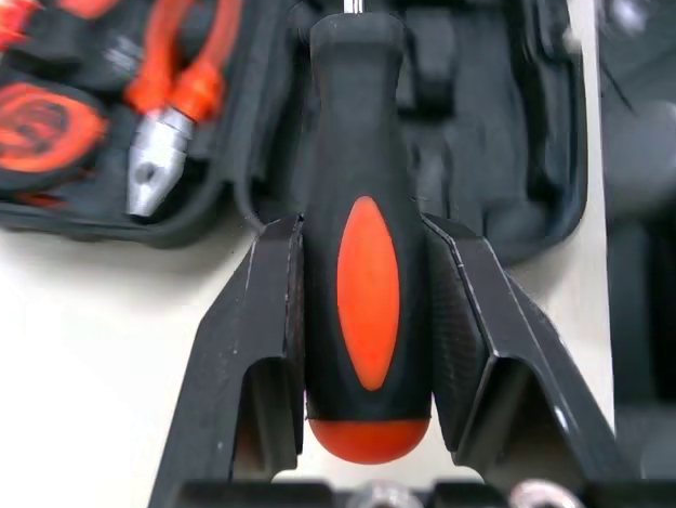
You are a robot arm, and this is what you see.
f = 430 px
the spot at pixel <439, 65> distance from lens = 0.228 meters
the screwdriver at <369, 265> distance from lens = 0.071 meters
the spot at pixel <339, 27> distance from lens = 0.088 meters
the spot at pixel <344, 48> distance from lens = 0.087 meters
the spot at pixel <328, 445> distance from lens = 0.072 meters
